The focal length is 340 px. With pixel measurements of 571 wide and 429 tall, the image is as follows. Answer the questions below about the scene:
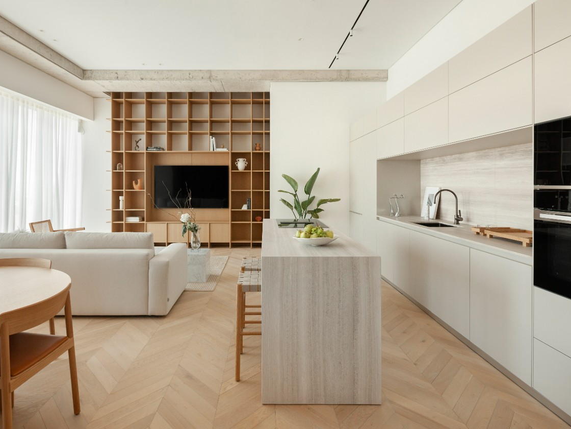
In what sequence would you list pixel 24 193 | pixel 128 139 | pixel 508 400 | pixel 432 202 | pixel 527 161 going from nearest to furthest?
1. pixel 508 400
2. pixel 527 161
3. pixel 432 202
4. pixel 24 193
5. pixel 128 139

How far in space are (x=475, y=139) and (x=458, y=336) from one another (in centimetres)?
152

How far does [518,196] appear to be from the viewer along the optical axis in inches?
111

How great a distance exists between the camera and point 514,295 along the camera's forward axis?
2107mm

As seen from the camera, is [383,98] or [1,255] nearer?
[1,255]

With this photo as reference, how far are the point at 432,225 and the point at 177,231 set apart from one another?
15.5 feet

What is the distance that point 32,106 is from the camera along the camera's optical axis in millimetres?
5437

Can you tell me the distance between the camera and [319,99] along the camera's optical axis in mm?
5985

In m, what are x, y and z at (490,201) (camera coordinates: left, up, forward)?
(-1.83, 0.12, 3.16)

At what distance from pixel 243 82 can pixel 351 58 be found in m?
1.84

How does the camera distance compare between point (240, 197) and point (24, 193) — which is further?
point (240, 197)

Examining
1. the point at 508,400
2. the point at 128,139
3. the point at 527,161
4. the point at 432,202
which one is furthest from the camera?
the point at 128,139

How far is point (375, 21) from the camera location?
416cm

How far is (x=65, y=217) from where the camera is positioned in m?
6.46

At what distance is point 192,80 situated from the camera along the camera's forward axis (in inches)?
229

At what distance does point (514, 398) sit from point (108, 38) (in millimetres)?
5622

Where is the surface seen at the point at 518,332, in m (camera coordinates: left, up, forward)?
(-1.36, -0.69, 2.08)

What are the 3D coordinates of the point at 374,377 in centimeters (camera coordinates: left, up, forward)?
(-49, -89, 191)

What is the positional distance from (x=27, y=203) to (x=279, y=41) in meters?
4.68

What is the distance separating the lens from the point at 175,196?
6.92 m

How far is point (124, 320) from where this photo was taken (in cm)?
307

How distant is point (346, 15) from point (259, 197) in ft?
12.6

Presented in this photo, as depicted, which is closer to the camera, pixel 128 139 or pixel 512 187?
pixel 512 187
